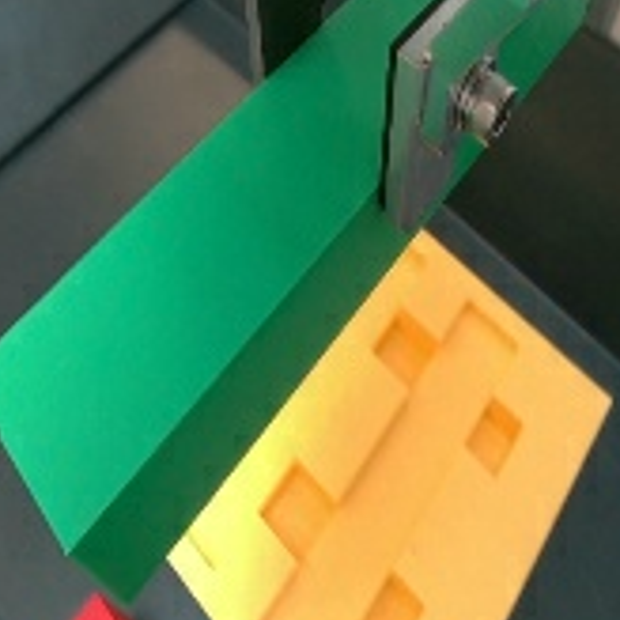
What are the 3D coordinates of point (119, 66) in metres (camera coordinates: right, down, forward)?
(-0.178, -0.171, 0.540)

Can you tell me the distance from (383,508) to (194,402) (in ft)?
0.85

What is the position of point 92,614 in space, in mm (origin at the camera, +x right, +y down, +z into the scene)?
(-111, 117, 310)

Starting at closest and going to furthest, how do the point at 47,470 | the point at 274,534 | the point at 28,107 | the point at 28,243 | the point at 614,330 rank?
the point at 47,470, the point at 274,534, the point at 614,330, the point at 28,243, the point at 28,107

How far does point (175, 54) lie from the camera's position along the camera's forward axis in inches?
21.41

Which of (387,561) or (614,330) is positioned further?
(614,330)

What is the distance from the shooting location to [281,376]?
0.14m

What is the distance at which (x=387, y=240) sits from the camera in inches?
5.95

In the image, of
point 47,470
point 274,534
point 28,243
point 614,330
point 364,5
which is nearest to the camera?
point 47,470

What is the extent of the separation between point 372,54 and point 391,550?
0.25 meters

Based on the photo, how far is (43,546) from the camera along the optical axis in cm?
38.8

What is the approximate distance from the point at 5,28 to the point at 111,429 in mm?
480

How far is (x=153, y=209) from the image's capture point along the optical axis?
0.13 metres

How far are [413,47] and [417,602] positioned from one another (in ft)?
0.95

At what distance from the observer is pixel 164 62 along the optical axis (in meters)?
0.54

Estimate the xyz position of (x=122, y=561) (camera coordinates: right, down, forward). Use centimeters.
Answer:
(-3.6, 3.6, 11.7)

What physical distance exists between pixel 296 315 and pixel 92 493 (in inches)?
1.91

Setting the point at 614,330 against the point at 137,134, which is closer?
the point at 614,330

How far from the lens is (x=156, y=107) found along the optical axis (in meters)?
0.52

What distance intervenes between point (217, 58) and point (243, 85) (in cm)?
3.7

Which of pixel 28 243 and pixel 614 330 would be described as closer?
pixel 614 330

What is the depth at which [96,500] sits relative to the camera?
0.344 ft

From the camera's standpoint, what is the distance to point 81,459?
4.24 inches
